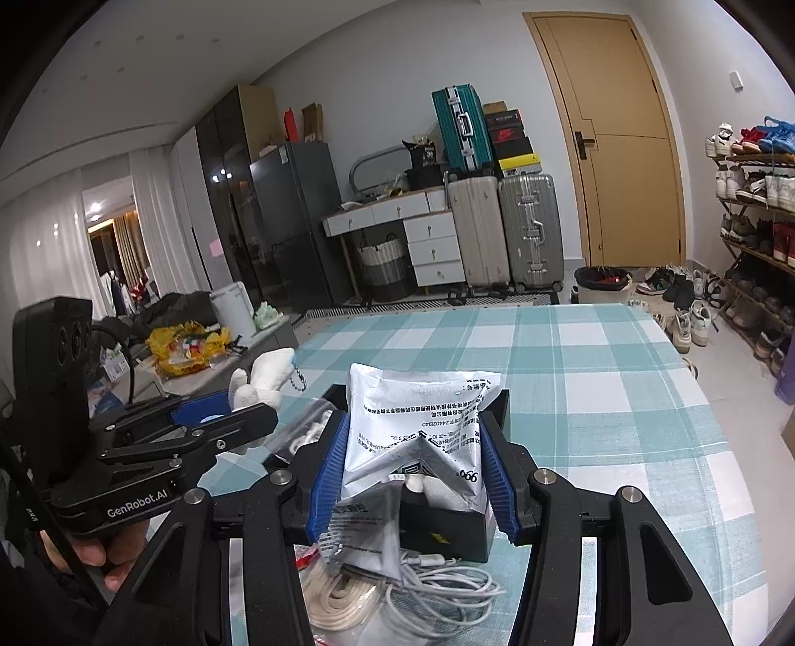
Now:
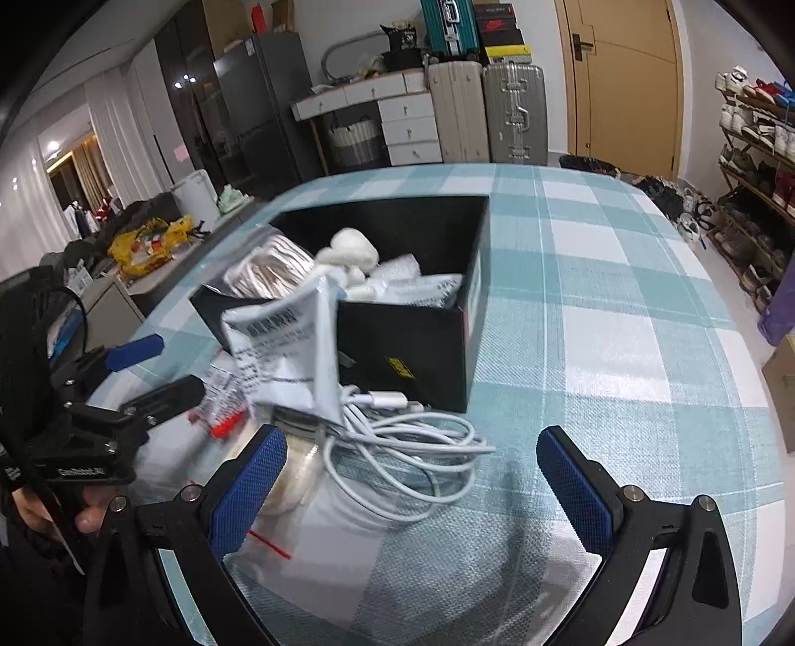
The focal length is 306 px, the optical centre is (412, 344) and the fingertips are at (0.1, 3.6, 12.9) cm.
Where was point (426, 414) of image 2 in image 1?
[458, 567]
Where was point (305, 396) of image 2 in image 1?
[375, 562]
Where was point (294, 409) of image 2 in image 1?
[365, 569]
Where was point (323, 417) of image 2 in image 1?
[388, 575]
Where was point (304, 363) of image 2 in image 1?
[373, 539]
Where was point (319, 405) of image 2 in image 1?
[385, 569]
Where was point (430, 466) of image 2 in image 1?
[460, 605]
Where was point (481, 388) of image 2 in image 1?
[499, 542]
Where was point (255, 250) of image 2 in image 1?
[315, 426]
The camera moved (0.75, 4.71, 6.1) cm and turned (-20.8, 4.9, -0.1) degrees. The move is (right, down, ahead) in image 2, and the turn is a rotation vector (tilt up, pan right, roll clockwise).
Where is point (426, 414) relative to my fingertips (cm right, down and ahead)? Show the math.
Match in image 1: (458, 567)
Lens distortion: too large to triangulate
Depth: about 15.1 cm
Right of the camera = (x - centre x) * depth / focal length = (426 - 412) * 15.1 / 306 = 0.7 cm
Down from the camera = (y - centre y) * depth / focal length = (414 - 344) * 15.1 / 306 = 3.5 cm
From the fingertips = (right, down, depth) - fingertips = (0.7, 3.5, 15.1) - (0.1, 3.6, 12.9) = (0.6, -0.1, 2.2) cm
Is that point where the fingertips would close? no
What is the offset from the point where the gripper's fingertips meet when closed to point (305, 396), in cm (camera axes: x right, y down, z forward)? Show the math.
Match in image 1: (375, 562)
Lens distortion: significant, but it mostly cancels in the depth
Corrected for the turn = (375, 562) rotated by (20.8, -4.9, 0.1) degrees = (356, 426)
Disparity in x = 356 - 305 = 51 px
Pixels from centre = 356 - 412 = -56 px
Depth = (focal length * move right - pixels from centre * move ahead) / disparity = (306 * 0.75 - (-56) * 6.1) / 51 = (229.5 - (-341.6)) / 51 = 571.1 / 51 = 11.2 cm
Right of the camera: about -4.1 cm
Down from the camera: about 2.0 cm
From the fingertips = (right, down, depth) - fingertips = (-4.1, 2.0, 11.2) - (0.1, 3.6, 12.9) = (-4.2, -1.6, -1.7) cm
Is that point where the fingertips would close? no
